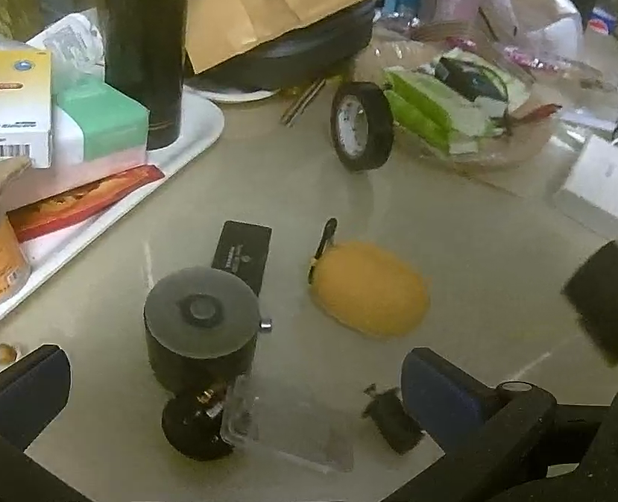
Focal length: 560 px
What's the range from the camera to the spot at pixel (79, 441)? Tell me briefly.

Roughly 245 mm from the viewpoint.

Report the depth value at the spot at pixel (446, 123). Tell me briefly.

456 mm or so.

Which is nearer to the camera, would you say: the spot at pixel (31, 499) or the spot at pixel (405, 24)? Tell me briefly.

The spot at pixel (31, 499) is in front.

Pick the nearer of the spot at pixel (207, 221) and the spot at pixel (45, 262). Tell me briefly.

Should be the spot at pixel (45, 262).

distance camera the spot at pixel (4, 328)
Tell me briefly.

The camera is 282 mm from the spot at pixel (4, 328).

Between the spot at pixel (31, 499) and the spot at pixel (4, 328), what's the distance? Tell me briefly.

About 264 mm apart.

